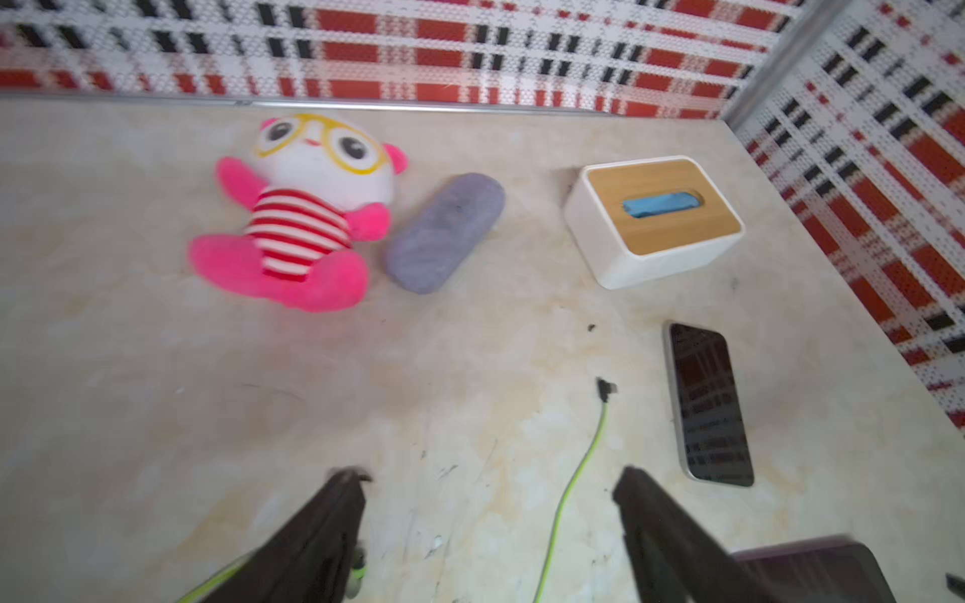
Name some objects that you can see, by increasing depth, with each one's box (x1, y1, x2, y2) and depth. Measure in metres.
pink plush toy: [189, 114, 408, 312], 0.282 m
black smartphone: [665, 323, 754, 487], 0.320 m
white tissue box: [563, 156, 745, 289], 0.342 m

